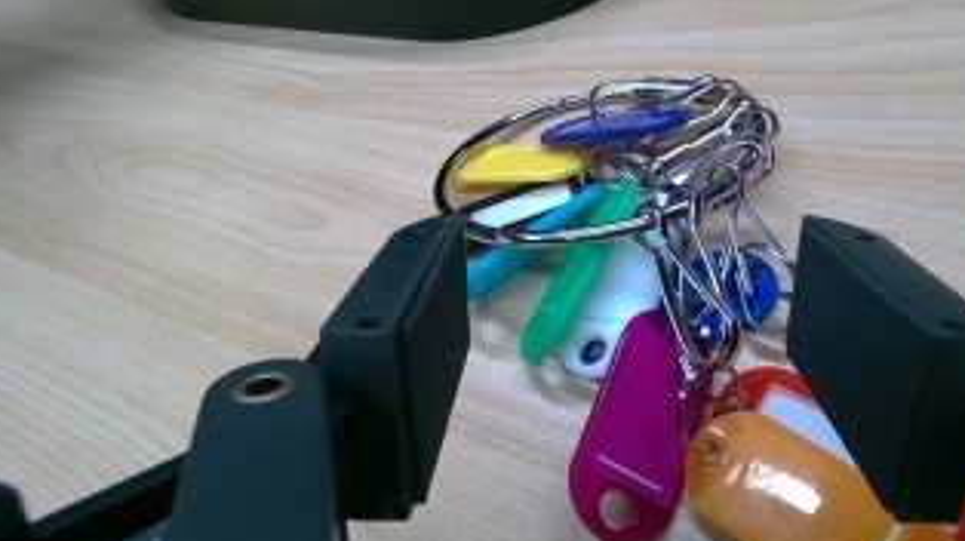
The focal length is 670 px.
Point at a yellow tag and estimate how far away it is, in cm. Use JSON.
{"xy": [782, 499], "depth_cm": 11.2}
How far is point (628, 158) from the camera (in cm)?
16.8
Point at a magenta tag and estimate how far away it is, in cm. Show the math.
Location: (628, 456)
Edge pixels: (585, 428), (677, 428)
Apparent span = 677 - 585 = 92 px
Actual span: about 1.7 cm
Distance = focal length * actual span / apparent span = 670 * 1.7 / 92 = 12.4 cm
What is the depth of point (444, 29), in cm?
25.5
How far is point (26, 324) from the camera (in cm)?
20.1
